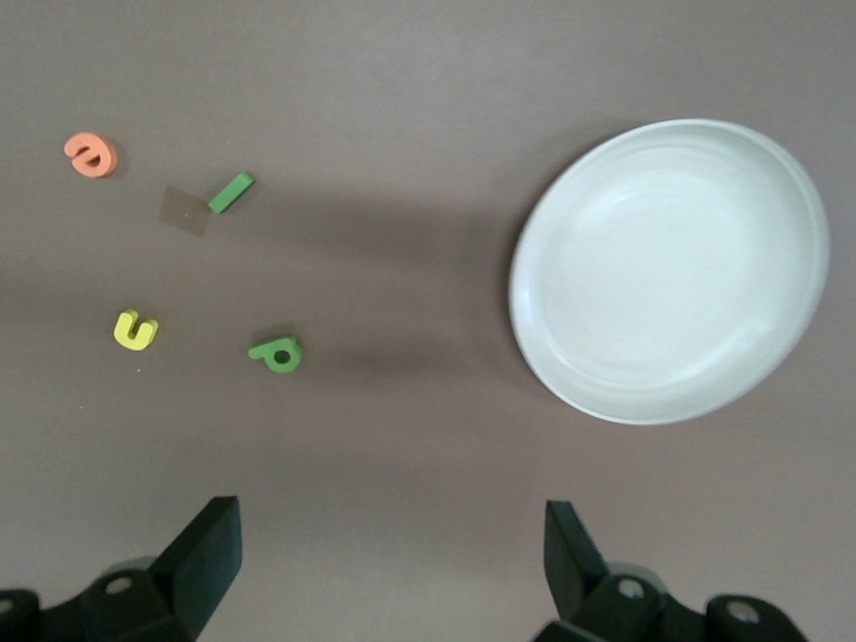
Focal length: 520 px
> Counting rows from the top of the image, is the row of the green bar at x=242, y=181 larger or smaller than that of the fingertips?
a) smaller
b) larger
a)
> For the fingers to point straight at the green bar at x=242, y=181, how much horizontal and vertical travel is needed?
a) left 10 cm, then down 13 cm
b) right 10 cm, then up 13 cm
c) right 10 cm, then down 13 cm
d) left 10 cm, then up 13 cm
d)
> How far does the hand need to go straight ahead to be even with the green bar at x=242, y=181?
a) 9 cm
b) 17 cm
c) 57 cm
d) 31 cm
b)
